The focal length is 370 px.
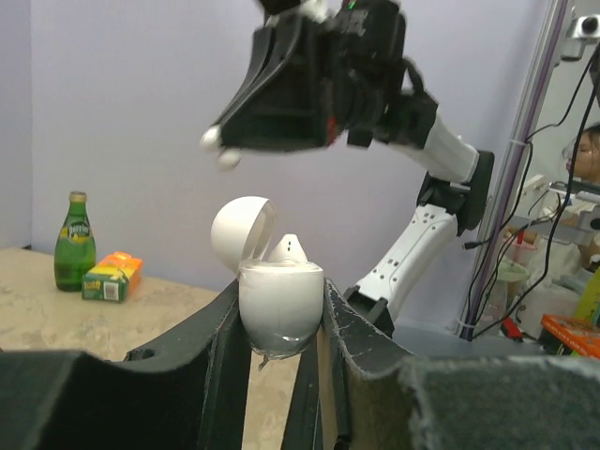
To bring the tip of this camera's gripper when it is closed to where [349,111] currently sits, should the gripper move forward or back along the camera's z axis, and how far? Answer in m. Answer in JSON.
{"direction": "forward", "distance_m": 0.136}

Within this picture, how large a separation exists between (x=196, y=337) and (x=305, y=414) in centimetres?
46.6

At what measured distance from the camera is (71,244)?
66.1 cm

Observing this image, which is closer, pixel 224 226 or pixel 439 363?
pixel 439 363

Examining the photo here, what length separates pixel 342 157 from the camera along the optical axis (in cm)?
75.6

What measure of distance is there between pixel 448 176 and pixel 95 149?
0.748 meters

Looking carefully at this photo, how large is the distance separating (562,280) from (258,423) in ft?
2.473

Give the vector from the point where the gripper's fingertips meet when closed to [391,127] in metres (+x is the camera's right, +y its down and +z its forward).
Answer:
(0.099, -0.132, 0.240)

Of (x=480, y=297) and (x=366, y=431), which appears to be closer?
(x=366, y=431)

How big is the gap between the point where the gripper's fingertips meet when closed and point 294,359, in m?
0.498

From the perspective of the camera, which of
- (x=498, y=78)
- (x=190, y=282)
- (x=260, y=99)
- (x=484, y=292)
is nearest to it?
(x=260, y=99)

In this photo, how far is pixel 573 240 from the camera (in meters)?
0.703

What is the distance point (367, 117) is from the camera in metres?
0.342

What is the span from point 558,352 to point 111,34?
1123 mm

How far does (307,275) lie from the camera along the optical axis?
0.349 ft

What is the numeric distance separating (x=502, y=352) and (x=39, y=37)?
117.8 cm

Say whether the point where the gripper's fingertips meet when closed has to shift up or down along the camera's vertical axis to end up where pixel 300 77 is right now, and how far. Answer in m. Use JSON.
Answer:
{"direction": "up", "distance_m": 0.133}

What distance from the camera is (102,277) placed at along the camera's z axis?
663 millimetres

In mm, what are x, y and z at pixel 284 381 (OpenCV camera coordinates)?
(-32, 230, 548)

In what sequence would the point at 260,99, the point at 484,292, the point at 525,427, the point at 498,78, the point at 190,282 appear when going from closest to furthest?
the point at 525,427, the point at 260,99, the point at 498,78, the point at 484,292, the point at 190,282

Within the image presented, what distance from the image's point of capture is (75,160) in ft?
2.718

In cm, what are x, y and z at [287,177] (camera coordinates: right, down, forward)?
(-4.0, -10.7, 77.8)

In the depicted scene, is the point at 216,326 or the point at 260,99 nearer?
the point at 216,326

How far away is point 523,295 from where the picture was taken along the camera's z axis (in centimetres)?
78.7

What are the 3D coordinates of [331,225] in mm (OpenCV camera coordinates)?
(55, -5, 790)

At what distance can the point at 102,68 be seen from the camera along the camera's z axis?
776 mm

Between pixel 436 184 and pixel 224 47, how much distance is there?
1.652 feet
